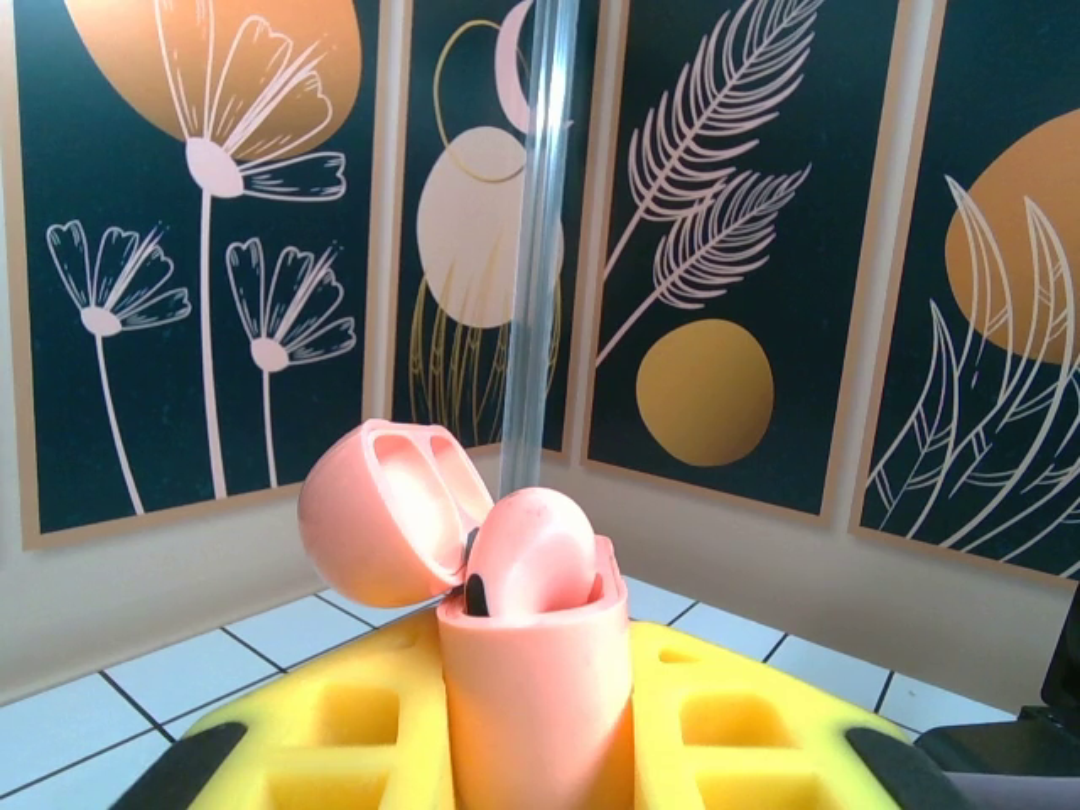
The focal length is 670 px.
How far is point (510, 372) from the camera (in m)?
0.945
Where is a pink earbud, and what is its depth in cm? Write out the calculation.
Location: (530, 566)
Edge pixels: (468, 552), (594, 552)
Size in the image = 594 - 468 = 126 px
Actual size ≈ 1.4 cm
Distance from the camera = focal length * actual size / size in the image = 670 * 1.4 / 126 = 7.4 cm
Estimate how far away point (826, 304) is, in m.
0.717
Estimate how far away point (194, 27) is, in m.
0.540
